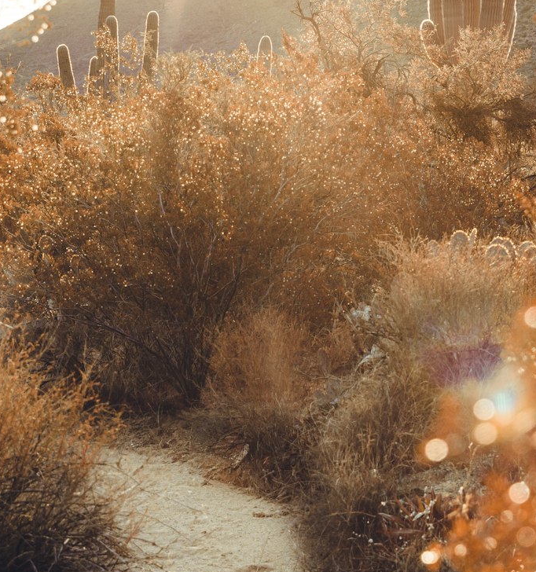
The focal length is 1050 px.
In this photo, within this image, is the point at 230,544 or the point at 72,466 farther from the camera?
the point at 230,544

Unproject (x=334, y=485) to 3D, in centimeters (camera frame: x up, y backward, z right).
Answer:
(-129, -672, 43)

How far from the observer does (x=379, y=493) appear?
21.6 feet

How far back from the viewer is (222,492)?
8.05 metres

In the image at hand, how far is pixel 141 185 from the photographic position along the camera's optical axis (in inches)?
428

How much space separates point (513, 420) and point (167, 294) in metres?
8.11

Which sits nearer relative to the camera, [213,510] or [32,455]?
[32,455]

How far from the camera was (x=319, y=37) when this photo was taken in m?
20.5

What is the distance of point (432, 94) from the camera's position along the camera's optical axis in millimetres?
18379

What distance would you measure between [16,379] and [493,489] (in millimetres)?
2918

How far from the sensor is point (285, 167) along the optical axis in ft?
37.0

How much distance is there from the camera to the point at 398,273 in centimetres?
1037

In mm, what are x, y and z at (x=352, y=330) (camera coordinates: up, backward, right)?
(-425, -9995, 808)

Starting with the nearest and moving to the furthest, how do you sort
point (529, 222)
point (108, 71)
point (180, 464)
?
point (180, 464)
point (529, 222)
point (108, 71)

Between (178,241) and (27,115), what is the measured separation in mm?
3893

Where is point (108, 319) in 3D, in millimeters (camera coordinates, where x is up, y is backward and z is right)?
(-353, -10982, -1614)

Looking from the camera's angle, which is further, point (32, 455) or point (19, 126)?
point (19, 126)

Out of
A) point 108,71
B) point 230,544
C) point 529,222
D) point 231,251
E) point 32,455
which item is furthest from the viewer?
point 108,71

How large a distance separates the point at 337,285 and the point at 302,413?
312 cm

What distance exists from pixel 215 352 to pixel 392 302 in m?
1.91

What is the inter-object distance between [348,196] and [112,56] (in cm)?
886

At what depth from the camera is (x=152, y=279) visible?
10.8 metres

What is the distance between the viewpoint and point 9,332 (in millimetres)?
7076
